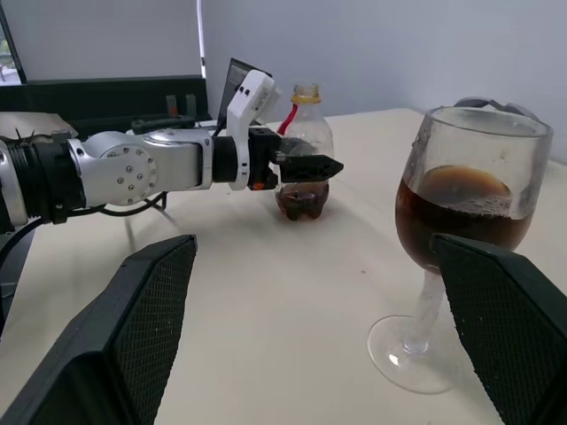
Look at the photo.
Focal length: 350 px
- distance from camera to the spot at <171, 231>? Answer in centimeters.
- 39.2 centimeters
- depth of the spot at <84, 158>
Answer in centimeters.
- 27.8 centimeters
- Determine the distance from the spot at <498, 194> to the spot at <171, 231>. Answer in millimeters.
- 321 millimeters
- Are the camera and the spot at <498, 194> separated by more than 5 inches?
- Yes
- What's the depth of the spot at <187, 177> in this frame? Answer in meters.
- 0.338 meters
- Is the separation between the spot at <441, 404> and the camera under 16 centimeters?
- No
